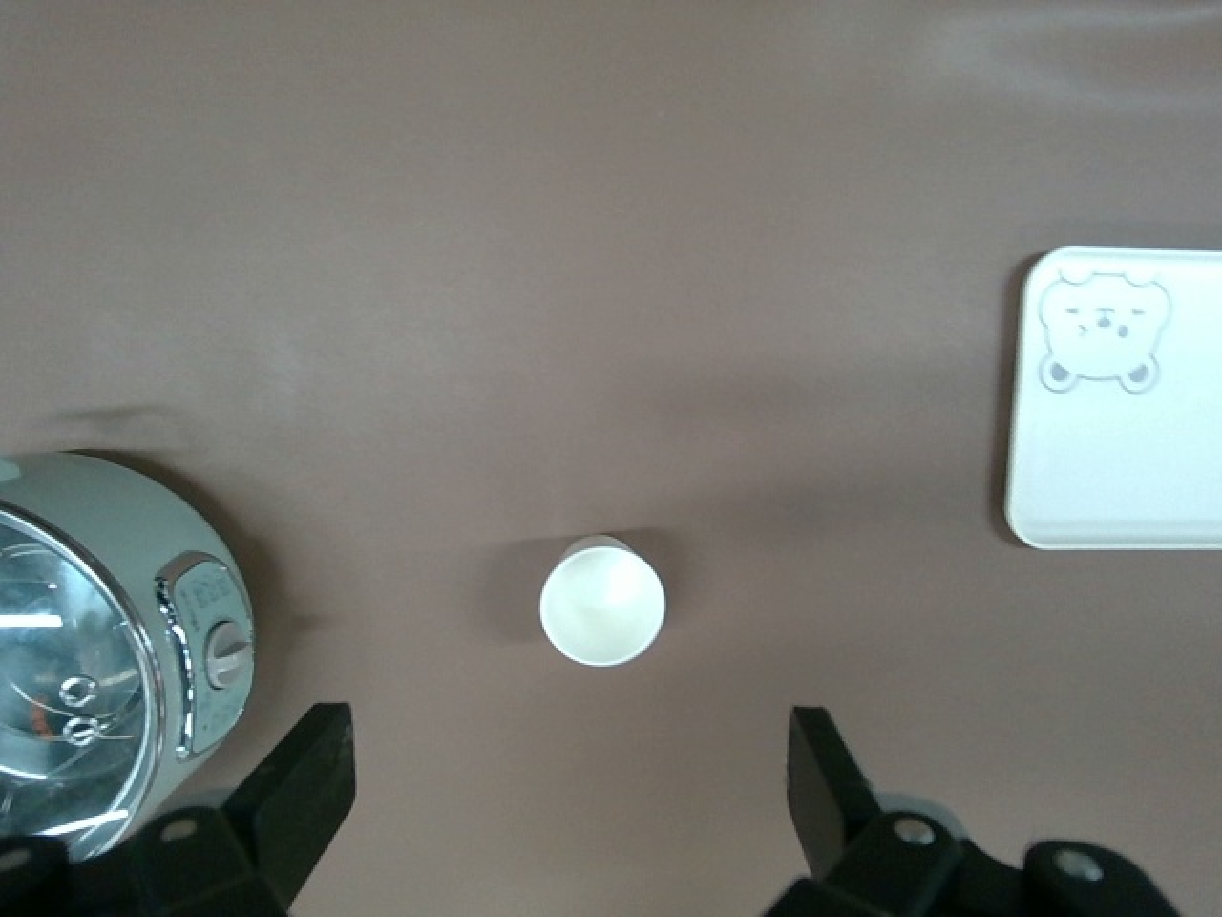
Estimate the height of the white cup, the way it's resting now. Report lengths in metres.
0.075m

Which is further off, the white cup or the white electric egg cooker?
the white cup

